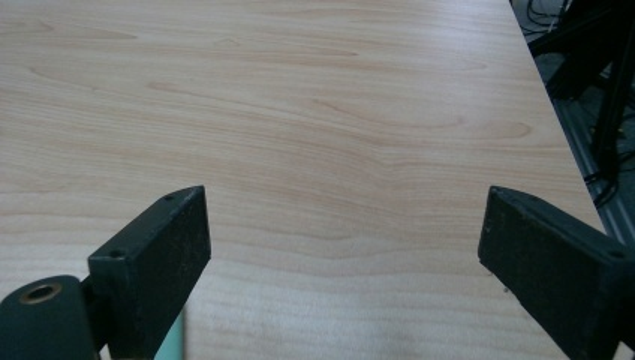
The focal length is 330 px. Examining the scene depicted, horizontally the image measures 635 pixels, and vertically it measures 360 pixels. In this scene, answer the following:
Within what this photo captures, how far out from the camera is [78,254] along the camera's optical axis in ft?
0.503

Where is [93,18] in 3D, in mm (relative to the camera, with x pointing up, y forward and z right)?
(136, 270, -186)

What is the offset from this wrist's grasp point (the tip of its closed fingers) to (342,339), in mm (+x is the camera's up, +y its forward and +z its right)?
(-58, 22, 2)

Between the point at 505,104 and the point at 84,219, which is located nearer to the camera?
the point at 84,219

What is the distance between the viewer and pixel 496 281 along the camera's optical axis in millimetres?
150

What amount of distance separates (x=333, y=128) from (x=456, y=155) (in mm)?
75

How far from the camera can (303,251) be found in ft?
0.513

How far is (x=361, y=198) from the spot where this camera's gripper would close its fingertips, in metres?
0.064

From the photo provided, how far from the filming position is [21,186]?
0.571ft

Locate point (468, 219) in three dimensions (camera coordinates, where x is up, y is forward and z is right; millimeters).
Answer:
(-20, 168, 79)

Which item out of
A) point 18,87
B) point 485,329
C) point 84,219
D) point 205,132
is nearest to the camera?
point 485,329

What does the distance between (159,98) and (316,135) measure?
0.360ft

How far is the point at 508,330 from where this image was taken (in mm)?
138

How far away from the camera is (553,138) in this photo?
204 mm

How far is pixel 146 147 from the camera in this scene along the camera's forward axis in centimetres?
19.2

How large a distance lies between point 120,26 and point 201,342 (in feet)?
0.854

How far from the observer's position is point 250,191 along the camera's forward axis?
17.5cm

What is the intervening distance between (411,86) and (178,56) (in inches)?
6.79

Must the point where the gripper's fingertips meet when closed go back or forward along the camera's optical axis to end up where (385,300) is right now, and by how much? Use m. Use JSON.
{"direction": "forward", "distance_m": 0.031}

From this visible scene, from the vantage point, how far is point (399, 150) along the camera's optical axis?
0.637 feet

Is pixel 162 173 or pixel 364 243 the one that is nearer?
pixel 364 243

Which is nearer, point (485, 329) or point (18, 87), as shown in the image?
point (485, 329)

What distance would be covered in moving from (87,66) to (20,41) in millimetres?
69

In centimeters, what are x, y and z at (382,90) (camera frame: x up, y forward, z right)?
(6.2, 22.5, 4.6)

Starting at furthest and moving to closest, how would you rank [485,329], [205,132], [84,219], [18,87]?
[18,87], [205,132], [84,219], [485,329]

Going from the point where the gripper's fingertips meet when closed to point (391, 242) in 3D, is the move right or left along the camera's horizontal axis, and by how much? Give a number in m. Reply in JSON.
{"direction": "right", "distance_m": 0.028}

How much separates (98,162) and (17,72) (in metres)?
0.117
